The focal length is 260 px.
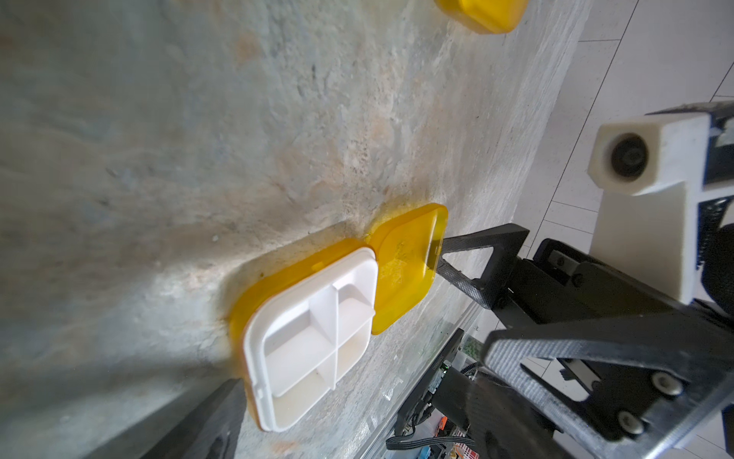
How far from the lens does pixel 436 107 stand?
0.130 m

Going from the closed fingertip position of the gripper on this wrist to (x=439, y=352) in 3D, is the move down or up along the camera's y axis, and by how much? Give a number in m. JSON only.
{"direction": "down", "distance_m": 0.106}

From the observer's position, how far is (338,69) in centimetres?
7.8

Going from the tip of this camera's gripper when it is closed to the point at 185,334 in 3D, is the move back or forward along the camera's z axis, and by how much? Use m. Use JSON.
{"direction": "back", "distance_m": 0.023}

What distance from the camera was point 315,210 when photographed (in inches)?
3.64

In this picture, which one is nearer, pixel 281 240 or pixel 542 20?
pixel 281 240

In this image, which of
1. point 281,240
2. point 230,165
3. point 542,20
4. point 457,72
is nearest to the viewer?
point 230,165

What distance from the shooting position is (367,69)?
0.087 metres

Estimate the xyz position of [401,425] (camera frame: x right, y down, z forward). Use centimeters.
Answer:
(6.0, 22.9, 34.0)

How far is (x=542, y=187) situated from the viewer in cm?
47.2

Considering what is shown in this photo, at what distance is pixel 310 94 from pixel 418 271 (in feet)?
0.454

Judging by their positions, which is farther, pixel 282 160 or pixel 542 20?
pixel 542 20

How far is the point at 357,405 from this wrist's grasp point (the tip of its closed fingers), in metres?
0.127

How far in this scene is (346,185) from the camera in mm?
100

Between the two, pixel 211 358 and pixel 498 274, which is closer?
pixel 211 358

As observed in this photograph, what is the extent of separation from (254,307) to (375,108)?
79 mm

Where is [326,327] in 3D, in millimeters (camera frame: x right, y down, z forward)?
(-12, 34, 107)

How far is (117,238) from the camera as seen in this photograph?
0.174 feet

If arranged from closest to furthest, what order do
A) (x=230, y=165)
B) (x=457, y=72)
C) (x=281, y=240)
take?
1. (x=230, y=165)
2. (x=281, y=240)
3. (x=457, y=72)

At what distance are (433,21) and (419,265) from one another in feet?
0.416

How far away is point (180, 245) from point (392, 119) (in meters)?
0.087

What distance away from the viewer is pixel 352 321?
11.6 cm

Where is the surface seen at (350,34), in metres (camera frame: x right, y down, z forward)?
(-0.002, -0.058, 0.077)

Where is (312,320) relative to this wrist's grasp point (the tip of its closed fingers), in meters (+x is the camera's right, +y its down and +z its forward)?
(-0.019, -0.019, 0.013)

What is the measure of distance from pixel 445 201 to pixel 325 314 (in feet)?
0.416

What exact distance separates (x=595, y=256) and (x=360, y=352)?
0.533ft

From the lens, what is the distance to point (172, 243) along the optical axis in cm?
6.1
